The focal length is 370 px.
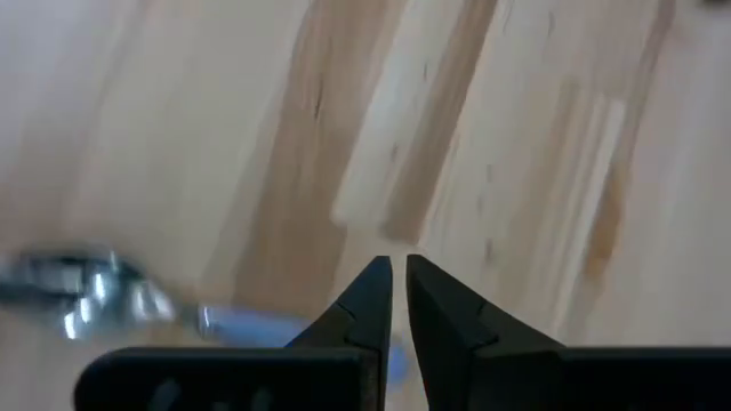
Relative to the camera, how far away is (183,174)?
0.16 m

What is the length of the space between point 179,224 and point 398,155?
104 mm

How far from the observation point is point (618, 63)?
0.20m

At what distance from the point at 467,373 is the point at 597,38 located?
0.697ft

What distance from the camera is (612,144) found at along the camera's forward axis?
198 mm

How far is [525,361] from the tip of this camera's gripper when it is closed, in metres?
0.07

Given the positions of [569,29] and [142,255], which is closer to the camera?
[142,255]

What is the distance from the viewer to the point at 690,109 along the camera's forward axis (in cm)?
20.6

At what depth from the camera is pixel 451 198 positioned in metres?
0.18

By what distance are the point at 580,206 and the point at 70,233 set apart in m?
0.24

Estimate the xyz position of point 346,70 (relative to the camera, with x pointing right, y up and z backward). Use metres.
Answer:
(-0.010, 0.066, -0.176)

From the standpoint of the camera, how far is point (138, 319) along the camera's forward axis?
0.514 ft

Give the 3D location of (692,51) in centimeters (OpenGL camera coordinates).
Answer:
(18.4, 8.9, -20.8)

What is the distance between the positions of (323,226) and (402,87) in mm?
78

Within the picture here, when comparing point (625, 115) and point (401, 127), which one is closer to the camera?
point (401, 127)

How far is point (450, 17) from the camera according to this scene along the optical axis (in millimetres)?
186

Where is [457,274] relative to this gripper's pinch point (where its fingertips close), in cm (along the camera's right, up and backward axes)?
(3.4, -1.3, -7.1)

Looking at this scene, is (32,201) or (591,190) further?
(591,190)

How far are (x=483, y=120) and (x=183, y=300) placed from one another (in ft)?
0.54

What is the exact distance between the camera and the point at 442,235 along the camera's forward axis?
0.592ft

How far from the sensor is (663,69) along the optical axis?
0.671 feet

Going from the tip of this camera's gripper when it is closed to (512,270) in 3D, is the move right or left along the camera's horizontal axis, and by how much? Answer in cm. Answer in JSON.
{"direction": "right", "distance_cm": 6.2}

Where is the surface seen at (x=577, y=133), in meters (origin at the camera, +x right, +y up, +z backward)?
(0.111, 0.040, -0.194)

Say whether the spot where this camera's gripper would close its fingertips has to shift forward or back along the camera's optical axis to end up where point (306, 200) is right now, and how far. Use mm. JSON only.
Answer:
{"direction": "forward", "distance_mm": 61}

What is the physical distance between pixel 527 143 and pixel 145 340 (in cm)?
20.2
